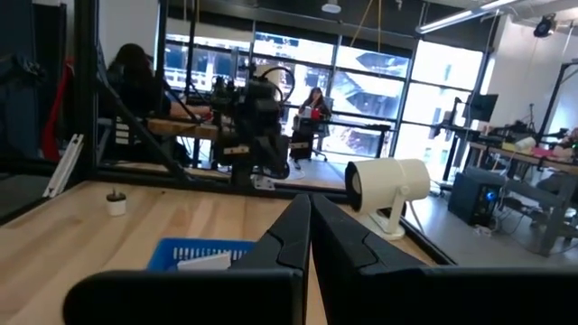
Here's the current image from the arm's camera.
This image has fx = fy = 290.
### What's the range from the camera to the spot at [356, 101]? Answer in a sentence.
The distance from the camera to the spot at [356, 101] is 4.09 metres.

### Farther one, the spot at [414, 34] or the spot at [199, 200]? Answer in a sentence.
Depth comparison of the spot at [414, 34] and the spot at [199, 200]: the farther is the spot at [414, 34].

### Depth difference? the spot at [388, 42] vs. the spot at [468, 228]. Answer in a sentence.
The camera's distance to the spot at [388, 42] is greater than its distance to the spot at [468, 228] by 1.00 metres.

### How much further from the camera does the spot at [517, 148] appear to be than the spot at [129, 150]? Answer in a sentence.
Taking the spot at [129, 150] as the reference, the spot at [517, 148] is farther away by 1.25 metres.

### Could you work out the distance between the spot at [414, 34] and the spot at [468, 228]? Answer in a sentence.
The estimated distance from the spot at [468, 228] to the spot at [414, 34] is 2.57 metres.

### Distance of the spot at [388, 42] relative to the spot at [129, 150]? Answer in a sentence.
A straight line from the spot at [129, 150] to the spot at [388, 42] would be 3.52 metres long.

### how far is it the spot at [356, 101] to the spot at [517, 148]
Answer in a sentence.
distance from the spot at [356, 101] to the spot at [517, 148] is roughly 1.91 metres

